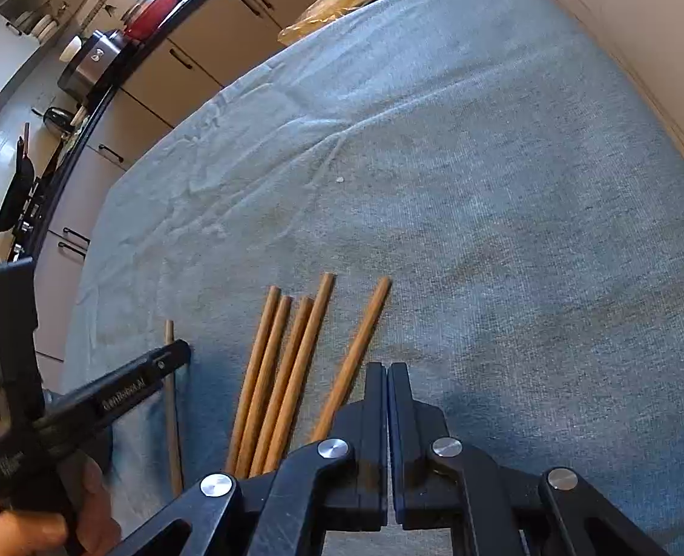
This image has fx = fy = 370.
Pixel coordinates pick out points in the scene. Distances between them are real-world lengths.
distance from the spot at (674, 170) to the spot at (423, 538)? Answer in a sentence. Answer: My estimate is 21 centimeters.
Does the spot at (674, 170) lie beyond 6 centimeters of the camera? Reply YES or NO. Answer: YES
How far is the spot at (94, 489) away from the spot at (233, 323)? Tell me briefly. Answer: approx 15 centimeters
